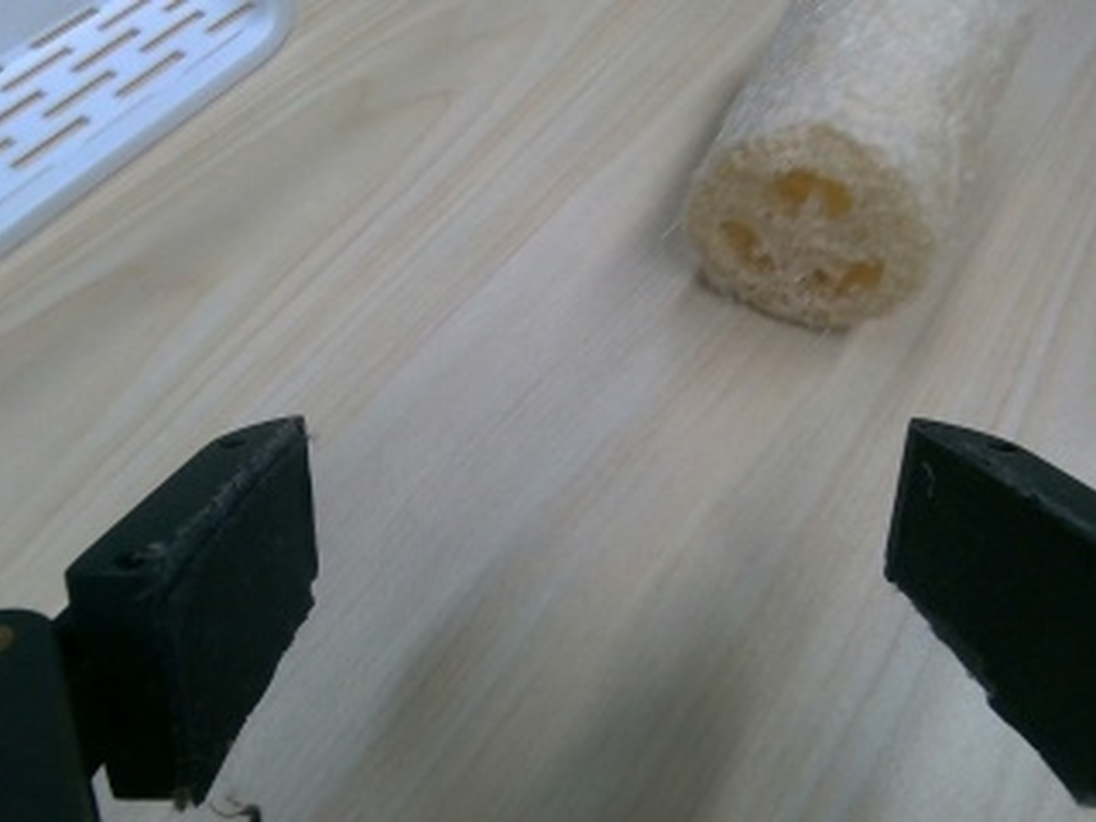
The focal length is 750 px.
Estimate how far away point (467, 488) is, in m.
0.14
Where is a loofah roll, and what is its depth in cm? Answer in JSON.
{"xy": [844, 155], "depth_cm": 12.2}
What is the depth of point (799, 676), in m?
0.13
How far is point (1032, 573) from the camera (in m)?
0.07
